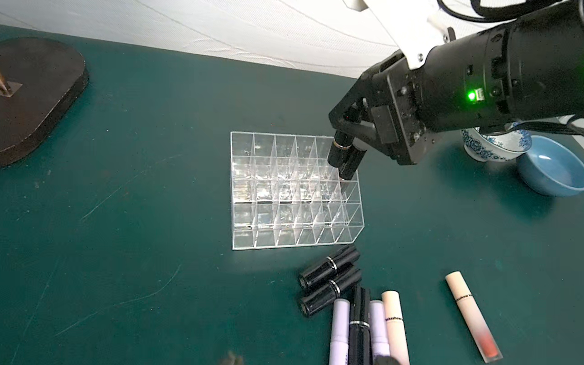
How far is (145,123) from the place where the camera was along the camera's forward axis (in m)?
0.42

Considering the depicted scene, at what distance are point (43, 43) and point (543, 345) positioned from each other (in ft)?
2.39

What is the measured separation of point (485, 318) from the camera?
335mm

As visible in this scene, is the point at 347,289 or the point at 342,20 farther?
the point at 342,20

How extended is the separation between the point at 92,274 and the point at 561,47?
37.3cm

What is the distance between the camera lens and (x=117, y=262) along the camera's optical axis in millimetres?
301

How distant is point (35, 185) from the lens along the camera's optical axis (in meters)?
0.34

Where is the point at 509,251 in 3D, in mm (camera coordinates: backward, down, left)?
(-402, 91, -304)

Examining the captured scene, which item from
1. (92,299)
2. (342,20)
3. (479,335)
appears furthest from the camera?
(342,20)

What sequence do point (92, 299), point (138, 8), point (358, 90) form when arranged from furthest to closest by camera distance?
1. point (138, 8)
2. point (92, 299)
3. point (358, 90)

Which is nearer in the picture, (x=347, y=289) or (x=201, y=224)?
(x=347, y=289)

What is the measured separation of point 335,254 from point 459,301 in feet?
0.51

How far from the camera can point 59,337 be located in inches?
10.04

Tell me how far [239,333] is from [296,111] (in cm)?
32.5

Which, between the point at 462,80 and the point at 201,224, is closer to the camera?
the point at 462,80

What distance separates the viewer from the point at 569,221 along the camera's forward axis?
464 millimetres

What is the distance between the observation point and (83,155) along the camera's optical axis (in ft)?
1.21

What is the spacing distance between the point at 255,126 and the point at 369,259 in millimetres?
239

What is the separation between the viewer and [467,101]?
0.600 ft

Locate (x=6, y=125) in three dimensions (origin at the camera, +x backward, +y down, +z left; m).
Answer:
(-0.349, -0.056, 0.307)

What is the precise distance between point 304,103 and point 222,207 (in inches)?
9.26

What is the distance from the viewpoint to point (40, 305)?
268 millimetres

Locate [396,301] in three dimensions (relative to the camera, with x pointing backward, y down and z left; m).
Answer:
(-0.312, 0.119, -0.112)
